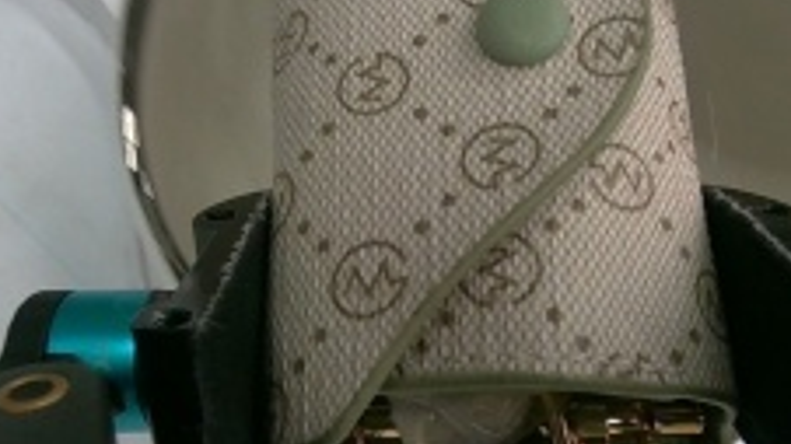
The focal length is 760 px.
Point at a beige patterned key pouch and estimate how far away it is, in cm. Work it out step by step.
Pixel: (495, 267)
Endpoints: (278, 164), (694, 164)
Apparent size = 694 - 278 = 416 px
Real size ~ 5.0 cm
Depth = focal length * real size / apparent size = 760 * 5.0 / 416 = 9.1 cm
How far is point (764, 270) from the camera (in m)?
0.09
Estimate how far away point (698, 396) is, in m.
0.08
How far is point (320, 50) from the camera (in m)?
0.09
